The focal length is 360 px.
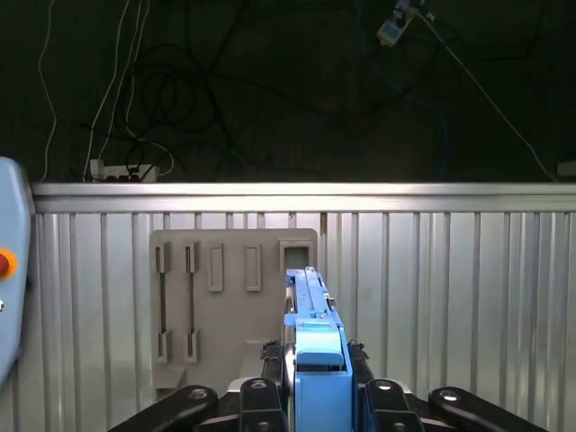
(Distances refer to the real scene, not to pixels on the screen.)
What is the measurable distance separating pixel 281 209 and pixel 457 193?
0.741 ft

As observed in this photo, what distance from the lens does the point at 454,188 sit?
0.451m

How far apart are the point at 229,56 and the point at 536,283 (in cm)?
114.7

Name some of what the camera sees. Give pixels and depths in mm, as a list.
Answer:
- ribbed metal table (450, 298): 459 mm
- disk (290, 353): 142 mm
- grey slotted fixture (226, 288): 444 mm

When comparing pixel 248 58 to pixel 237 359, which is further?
pixel 248 58

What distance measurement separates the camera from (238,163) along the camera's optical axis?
4.146 ft

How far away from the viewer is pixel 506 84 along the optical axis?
4.189ft

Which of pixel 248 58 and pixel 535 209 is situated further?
pixel 248 58

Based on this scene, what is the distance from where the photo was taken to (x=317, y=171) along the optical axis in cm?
127.2

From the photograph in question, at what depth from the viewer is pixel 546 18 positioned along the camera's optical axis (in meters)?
1.269

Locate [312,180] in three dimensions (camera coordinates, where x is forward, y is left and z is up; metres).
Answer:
(1.273, -0.088, 0.142)

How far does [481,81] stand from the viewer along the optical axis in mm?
1274

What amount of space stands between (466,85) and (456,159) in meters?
0.266

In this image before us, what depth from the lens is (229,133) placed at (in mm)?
1257

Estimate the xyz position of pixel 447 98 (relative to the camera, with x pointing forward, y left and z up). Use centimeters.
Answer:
(127.3, -57.6, 43.9)

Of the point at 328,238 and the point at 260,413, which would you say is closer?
the point at 260,413

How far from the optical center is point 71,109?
1.264 meters

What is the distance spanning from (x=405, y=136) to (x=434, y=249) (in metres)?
0.919
